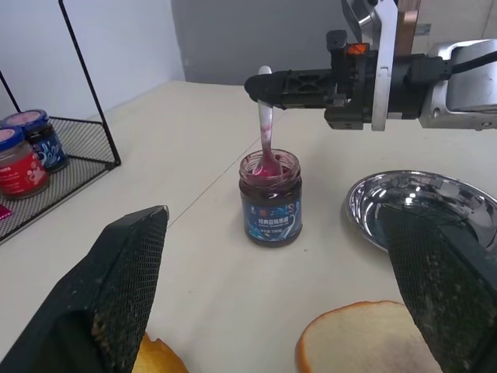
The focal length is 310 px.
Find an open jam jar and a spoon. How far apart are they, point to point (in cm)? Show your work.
Open jam jar: pixel (269, 200), depth ≈ 25.1 cm
Spoon: pixel (266, 133), depth ≈ 26.6 cm
Offset across the image ≈ 5.7 cm
Depth offset = 26.6 − 25.1 = 1.5 cm
Straight-line distance = √(offset across the image² + depth offset²) = √(5.7² + 1.5²) = 5.9 cm
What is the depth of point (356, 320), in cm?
21.3
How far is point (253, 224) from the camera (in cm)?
27.3
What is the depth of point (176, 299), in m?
0.25
